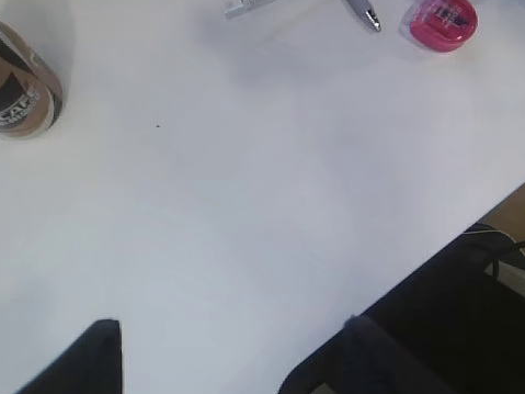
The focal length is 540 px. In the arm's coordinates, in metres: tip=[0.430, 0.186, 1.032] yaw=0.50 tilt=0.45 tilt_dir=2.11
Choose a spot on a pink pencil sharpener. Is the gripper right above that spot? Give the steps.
Pink pencil sharpener: pixel (445, 21)
Going straight down, the gripper lands at: (233, 289)
Offset right in the image ≈ 0.146 m
Offset up in the image ≈ 0.186 m
Image right, in the arm's axes = (cos(yaw), sin(yaw)) = (cos(0.50), sin(0.50)) = (0.878, 0.479)
Image up, in the arm's axes = (-sin(yaw), cos(yaw)) = (-0.479, 0.878)
Move = offset right × image right + offset up × image up = 0.146 × (0.878, 0.479) + 0.186 × (-0.479, 0.878) = (0.039, 0.233) m
Goal = tip + move = (0.430, 0.186) + (0.039, 0.233) = (0.469, 0.419) m
Length of the move = √(0.039² + 0.233²) = 0.236 m
Lined up (within 0.02 m)? 0.236 ≥ 0.02, so no
